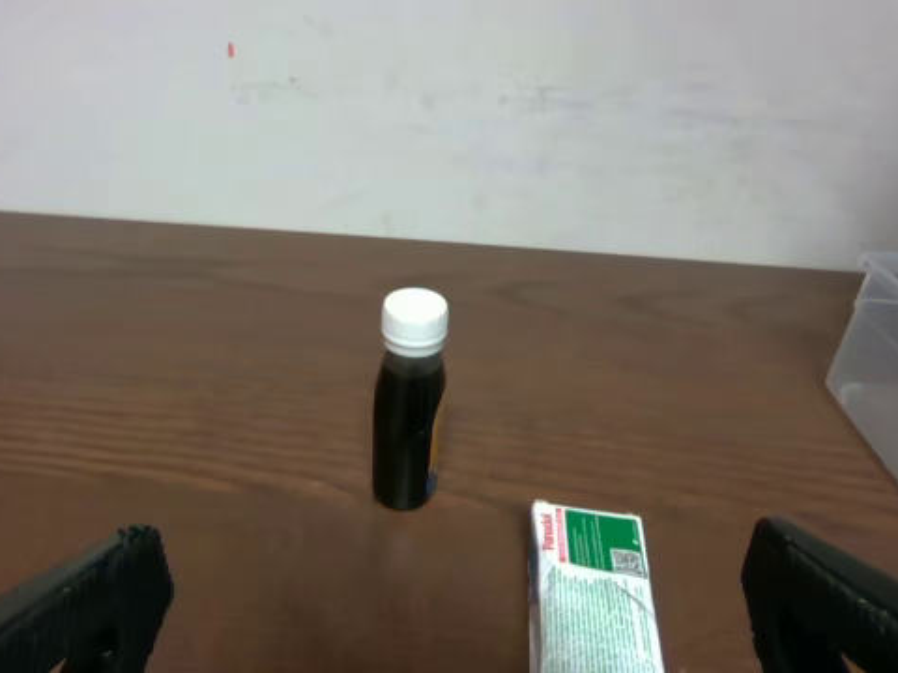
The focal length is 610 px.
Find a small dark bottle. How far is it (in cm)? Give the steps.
Position in the image: (410, 386)
Opposite edges: (377, 396), (440, 401)
Span in pixels = sqrt((440 - 377)^2 + (401 - 396)^2) = 63 px
Actual span ≈ 3.0 cm
Distance from the camera = focal length * actual span / span in pixels = 610 * 3.0 / 63 = 29.0 cm
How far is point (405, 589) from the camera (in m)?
0.279
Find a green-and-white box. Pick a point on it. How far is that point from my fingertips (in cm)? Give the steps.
Where the fingertips would meet: pixel (436, 552), depth ≈ 9.5 cm
Green-and-white box: pixel (593, 627), depth ≈ 23.3 cm
Ahead = object depth - fingertip depth = 23.3 - 9.5 = 13.8 cm
Right of the fingertips ≈ 5.9 cm
Down from the fingertips ≈ 7.8 cm
Total distance = sqrt(ahead^2 + right^2 + down^2) = sqrt(13.8^2 + 5.9^2 + 7.8^2) = 16.9 cm
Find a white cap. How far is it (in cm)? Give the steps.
Position in the image: (414, 307)
Opposite edges: (415, 288), (415, 356)
Span in pixels = 356 - 288 = 68 px
Actual span ≈ 3.1 cm
Distance from the camera = focal length * actual span / span in pixels = 610 * 3.1 / 68 = 27.8 cm
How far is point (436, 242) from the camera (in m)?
0.625
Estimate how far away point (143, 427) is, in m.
0.363
